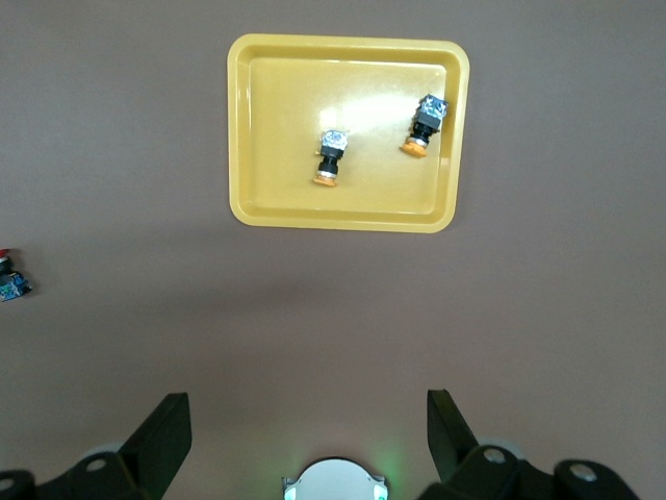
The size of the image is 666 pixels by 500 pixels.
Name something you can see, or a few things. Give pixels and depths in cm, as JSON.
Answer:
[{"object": "tray", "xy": [250, 125], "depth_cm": 59.3}]

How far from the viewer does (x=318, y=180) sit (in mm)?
588

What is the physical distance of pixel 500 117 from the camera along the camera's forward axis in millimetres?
580

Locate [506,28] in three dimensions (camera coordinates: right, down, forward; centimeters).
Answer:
(23.7, -30.9, 55.3)

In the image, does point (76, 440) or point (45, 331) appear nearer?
point (45, 331)

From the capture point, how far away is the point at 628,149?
584mm

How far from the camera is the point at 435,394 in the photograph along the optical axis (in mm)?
141

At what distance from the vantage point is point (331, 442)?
712 millimetres

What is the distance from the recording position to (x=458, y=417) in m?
0.125

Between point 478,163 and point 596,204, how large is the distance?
7.61 inches

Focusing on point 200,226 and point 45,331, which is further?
point 45,331

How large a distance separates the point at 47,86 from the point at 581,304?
88.3 cm

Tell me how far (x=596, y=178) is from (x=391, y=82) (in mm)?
337

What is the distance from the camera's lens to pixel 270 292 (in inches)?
25.63

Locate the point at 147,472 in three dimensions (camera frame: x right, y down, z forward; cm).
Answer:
(-5.5, 6.4, 11.6)

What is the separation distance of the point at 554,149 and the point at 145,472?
64.0 centimetres

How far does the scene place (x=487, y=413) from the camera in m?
0.690

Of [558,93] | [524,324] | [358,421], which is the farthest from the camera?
[358,421]
